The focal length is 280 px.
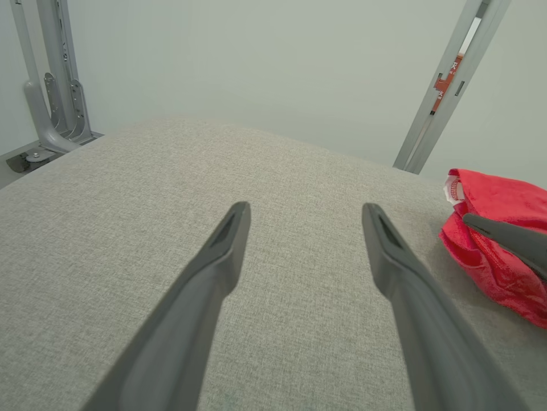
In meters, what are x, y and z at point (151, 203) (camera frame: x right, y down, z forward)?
(-0.120, -0.002, 0.285)

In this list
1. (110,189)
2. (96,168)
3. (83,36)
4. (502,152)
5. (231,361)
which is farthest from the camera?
(83,36)

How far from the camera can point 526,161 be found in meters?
0.648

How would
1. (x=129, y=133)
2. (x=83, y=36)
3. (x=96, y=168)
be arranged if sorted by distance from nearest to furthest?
(x=96, y=168), (x=129, y=133), (x=83, y=36)

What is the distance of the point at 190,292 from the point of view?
72mm

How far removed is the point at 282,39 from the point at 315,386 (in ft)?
2.296

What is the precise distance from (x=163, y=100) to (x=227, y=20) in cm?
29.8

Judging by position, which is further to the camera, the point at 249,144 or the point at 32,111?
the point at 32,111

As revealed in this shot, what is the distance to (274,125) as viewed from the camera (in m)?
0.778

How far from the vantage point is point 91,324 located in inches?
7.50

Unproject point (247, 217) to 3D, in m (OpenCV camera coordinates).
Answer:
(-0.009, 0.004, 0.101)

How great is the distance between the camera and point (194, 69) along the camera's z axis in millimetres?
748

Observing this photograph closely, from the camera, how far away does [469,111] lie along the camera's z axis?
624mm

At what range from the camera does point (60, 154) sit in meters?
0.845

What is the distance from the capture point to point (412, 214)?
0.332m

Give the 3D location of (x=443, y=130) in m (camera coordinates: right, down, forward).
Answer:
(0.434, -0.192, 0.665)

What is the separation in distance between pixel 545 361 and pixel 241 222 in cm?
28.5

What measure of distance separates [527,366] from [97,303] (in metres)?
0.329

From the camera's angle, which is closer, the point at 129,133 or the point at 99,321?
the point at 99,321

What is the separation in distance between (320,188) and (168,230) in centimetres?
18.1

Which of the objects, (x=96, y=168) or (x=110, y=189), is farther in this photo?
(x=96, y=168)

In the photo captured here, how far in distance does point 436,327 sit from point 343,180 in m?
0.327

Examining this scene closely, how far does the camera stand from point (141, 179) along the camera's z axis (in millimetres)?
314
